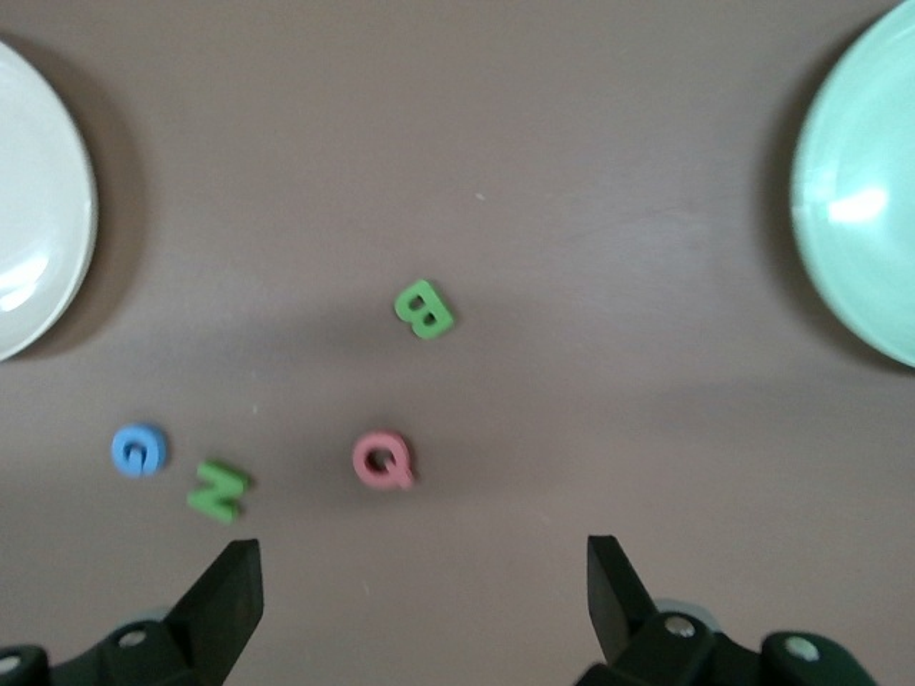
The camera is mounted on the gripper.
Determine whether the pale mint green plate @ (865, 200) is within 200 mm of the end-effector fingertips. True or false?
False.
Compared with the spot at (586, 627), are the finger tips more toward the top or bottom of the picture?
Top.
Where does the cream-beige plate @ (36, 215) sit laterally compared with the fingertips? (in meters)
0.246 m to the left.
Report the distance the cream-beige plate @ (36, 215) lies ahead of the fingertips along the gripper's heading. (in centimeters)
18.7 cm.
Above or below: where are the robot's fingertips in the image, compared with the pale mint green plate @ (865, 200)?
Below.
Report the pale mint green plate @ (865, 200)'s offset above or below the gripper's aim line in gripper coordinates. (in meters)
0.120 m up.
